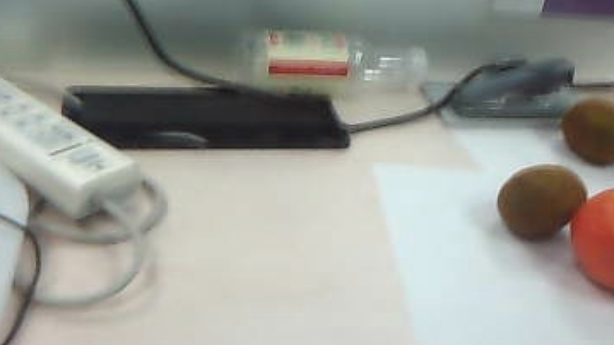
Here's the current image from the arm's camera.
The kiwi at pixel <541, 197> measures 6.6 cm across.
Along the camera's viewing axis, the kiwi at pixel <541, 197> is 60.5 cm out.
